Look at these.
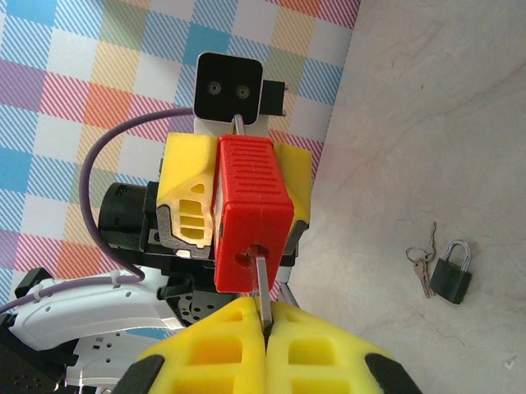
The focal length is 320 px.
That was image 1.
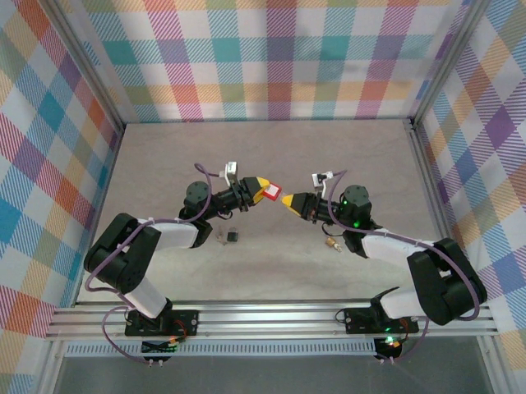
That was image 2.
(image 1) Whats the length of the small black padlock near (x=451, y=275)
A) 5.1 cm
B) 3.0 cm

A)

